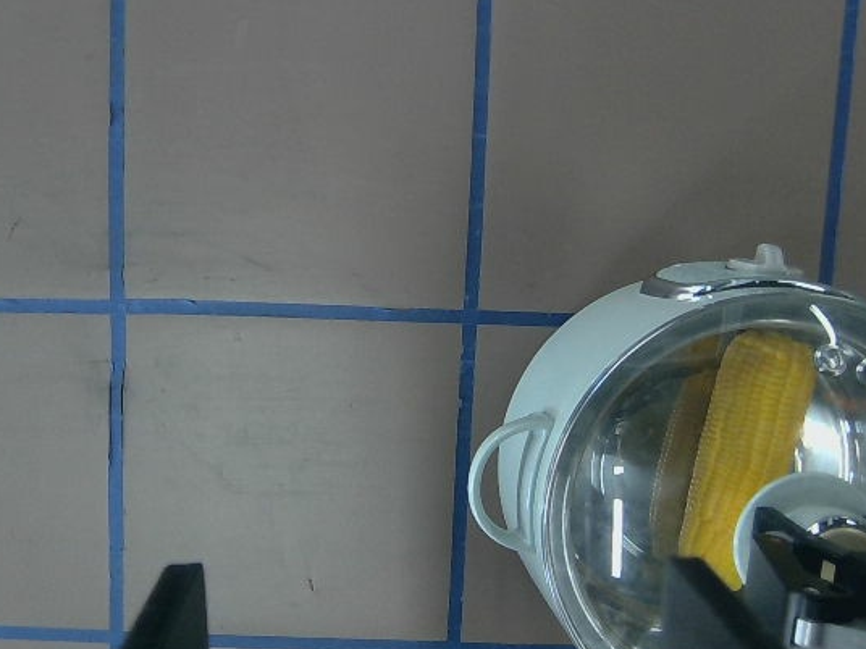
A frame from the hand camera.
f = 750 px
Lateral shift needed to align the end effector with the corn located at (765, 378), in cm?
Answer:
Right: 21.1 centimeters
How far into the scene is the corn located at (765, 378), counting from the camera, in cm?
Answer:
42.1 centimeters
